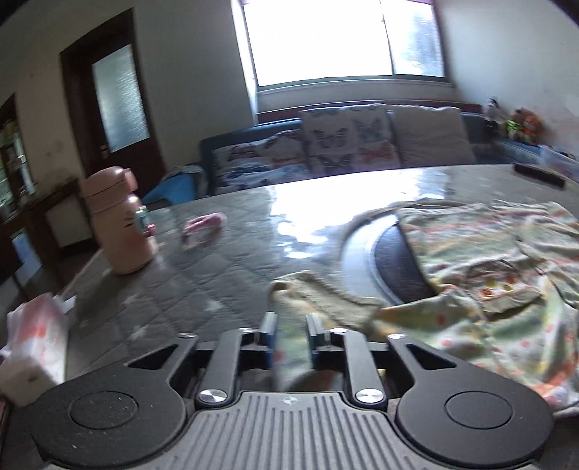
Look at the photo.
Which one's further back, the spot at [358, 350] or the spot at [440, 237]?
Options: the spot at [358, 350] | the spot at [440, 237]
the spot at [440, 237]
From the viewpoint of this shot, is the spot at [261, 180] under 0.92 m away?
Options: No | Yes
No
Of the spot at [245, 263] and the spot at [472, 150], which lies nearer to the camera?
Options: the spot at [245, 263] | the spot at [472, 150]
the spot at [245, 263]
